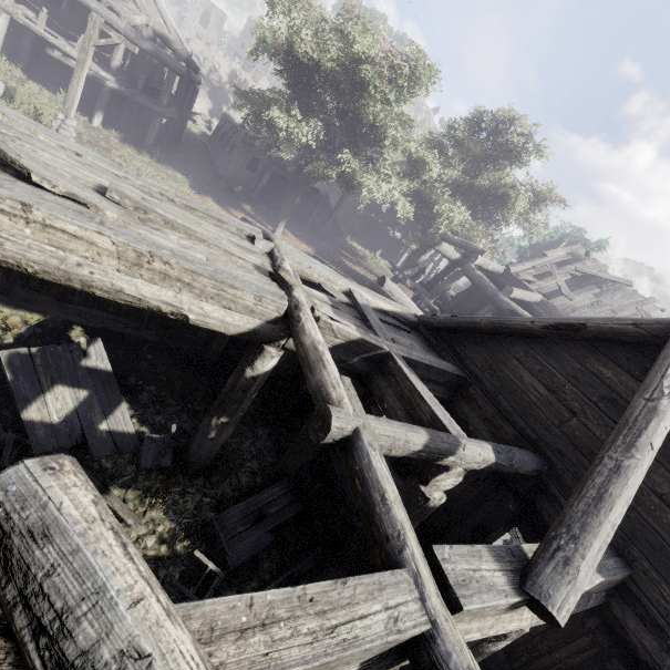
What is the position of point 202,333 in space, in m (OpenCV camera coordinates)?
(-3.09, -0.03, 8.23)

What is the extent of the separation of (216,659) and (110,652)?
0.64m

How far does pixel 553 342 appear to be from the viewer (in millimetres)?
6828

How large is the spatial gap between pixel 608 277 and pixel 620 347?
44.5ft

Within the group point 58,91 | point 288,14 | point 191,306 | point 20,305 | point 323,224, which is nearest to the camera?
point 191,306

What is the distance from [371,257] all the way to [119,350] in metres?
24.3

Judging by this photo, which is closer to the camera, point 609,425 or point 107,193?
point 107,193

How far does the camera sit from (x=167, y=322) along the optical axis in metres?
7.85

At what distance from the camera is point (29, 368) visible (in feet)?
20.0

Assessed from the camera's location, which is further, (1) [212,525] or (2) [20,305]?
(2) [20,305]

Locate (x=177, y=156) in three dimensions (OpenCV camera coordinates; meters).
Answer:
(-10.01, -11.36, 22.57)

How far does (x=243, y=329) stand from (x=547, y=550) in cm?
445

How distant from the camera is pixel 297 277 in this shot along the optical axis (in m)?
7.16

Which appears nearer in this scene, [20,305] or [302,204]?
[20,305]

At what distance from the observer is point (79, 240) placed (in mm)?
3930

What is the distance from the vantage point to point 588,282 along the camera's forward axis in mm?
16424

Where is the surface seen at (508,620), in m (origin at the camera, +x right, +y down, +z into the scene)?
(1.74, 2.86, 3.54)

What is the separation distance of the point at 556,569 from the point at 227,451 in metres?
6.50

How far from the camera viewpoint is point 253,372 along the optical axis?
5909 millimetres

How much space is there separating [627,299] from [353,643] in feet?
62.4

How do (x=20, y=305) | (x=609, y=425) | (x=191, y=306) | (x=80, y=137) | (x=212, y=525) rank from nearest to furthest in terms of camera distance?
(x=191, y=306), (x=609, y=425), (x=212, y=525), (x=20, y=305), (x=80, y=137)

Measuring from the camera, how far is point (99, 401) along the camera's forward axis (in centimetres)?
659

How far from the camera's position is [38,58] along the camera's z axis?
18169 millimetres
